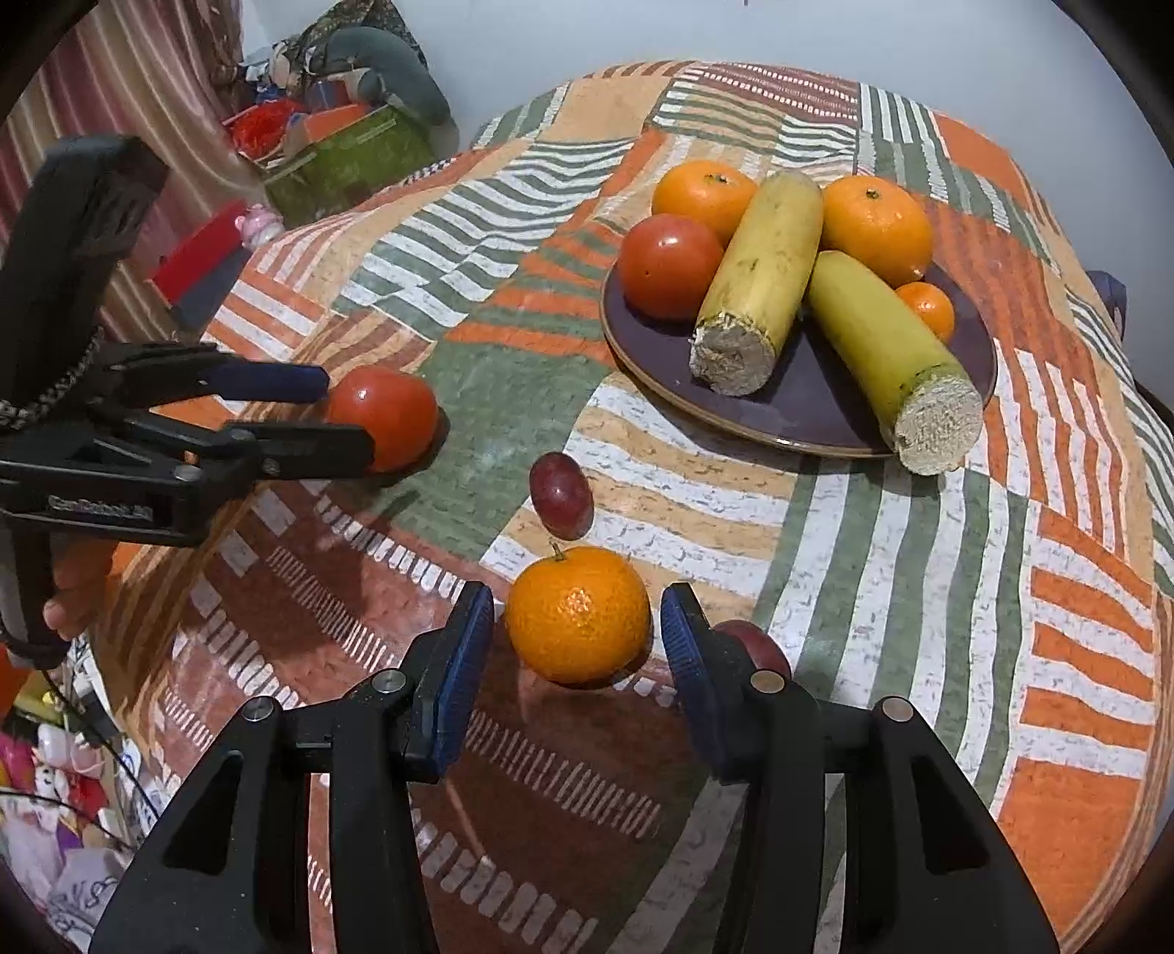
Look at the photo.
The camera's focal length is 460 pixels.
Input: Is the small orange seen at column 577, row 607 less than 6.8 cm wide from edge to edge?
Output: Yes.
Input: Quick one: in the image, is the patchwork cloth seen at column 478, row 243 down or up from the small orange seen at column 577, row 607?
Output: Up.
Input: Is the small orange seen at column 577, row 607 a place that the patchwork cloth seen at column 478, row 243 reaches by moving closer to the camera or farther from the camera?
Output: Closer.
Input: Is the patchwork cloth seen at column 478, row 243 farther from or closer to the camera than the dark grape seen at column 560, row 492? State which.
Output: Farther.
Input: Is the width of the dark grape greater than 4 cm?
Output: No.
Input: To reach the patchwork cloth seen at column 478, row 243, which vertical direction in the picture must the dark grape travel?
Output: Up.
